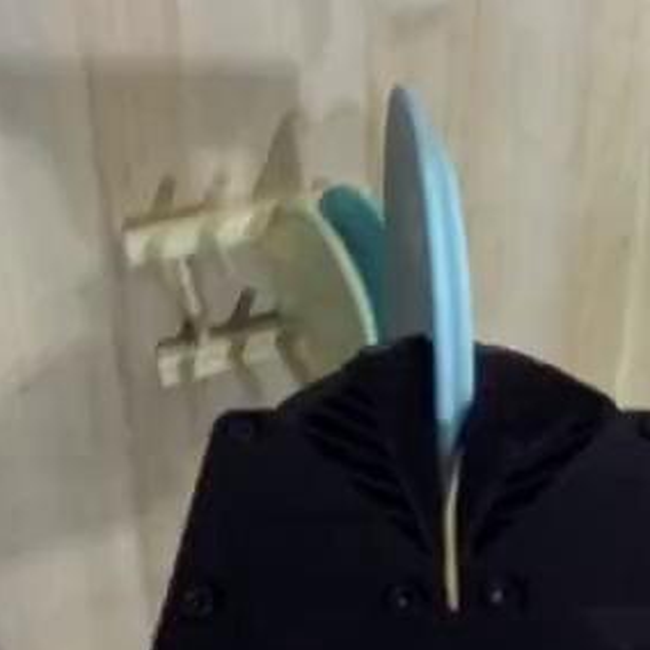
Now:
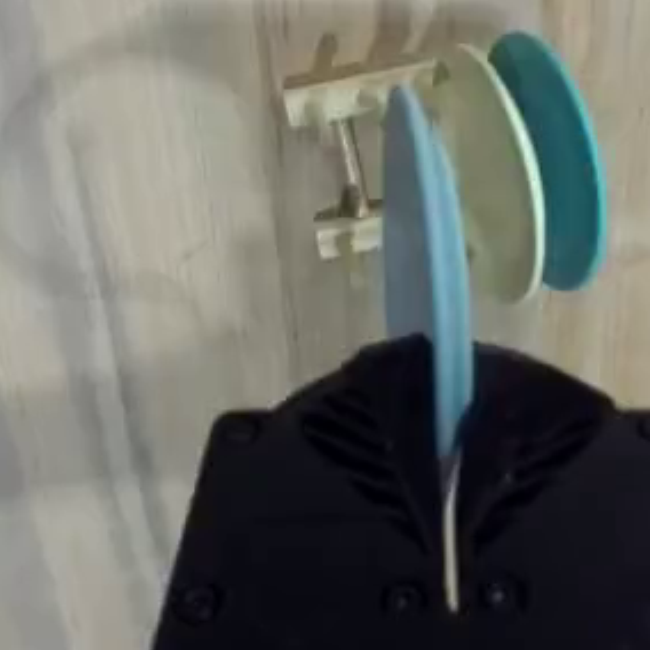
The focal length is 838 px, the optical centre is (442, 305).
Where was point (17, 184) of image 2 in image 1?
out of view
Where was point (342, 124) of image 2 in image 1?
[182, 261]
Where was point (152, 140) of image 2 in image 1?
out of view
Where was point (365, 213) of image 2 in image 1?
[206, 341]
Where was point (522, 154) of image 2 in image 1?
[355, 304]
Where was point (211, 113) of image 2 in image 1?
[50, 254]
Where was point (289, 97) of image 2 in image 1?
[129, 236]
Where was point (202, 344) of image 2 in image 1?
[40, 475]
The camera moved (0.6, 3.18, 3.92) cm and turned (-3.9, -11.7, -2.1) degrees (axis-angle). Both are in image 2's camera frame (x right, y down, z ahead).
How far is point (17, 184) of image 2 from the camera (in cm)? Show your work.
Same point in image 1: out of view, so can't triangulate
Depth ≈ 38.8 cm
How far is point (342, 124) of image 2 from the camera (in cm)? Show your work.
Same point in image 1: (182, 261)
Lens distortion: small
Corrected for the turn = (182, 261) rotated by (3.9, 11.7, 2.1) degrees = (363, 200)
Parallax in y = 200 - 124 = 76 px
Pixels from centre = 200 - 305 = -105 px
Depth = (focal length · move down - pixels from centre · move ahead) / parallax = (838 · 3.18 - (-105) · 3.92) / 76 = (2664.84 - (-411.6)) / 76 = 3076.44 / 76 = 40.5 cm
